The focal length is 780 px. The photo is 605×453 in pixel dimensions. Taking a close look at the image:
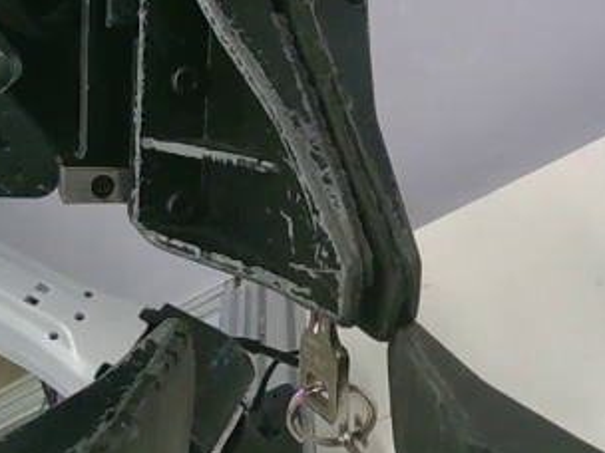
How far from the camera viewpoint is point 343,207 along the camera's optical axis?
0.141 metres

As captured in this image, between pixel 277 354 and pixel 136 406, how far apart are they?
1.607 feet

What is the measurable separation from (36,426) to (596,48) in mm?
703

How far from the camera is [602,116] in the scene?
2.409ft

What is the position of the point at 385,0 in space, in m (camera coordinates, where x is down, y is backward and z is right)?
(-0.195, -0.674, 0.071)

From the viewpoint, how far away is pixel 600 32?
69.4 cm

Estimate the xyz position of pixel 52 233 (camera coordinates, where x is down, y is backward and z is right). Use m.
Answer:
(0.007, -0.771, -0.249)

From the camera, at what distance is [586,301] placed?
0.506m

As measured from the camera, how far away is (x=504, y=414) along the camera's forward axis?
0.096 metres

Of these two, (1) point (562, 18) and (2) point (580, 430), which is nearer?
(2) point (580, 430)

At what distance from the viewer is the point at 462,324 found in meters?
0.550

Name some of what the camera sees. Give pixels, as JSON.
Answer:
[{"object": "key", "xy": [323, 368]}]

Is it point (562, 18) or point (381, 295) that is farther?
point (562, 18)

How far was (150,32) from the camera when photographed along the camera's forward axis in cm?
18.1

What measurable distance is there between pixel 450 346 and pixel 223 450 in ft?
0.572

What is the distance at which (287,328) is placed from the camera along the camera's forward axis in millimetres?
671

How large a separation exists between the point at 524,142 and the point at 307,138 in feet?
2.087

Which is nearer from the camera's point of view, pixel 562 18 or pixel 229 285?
pixel 562 18
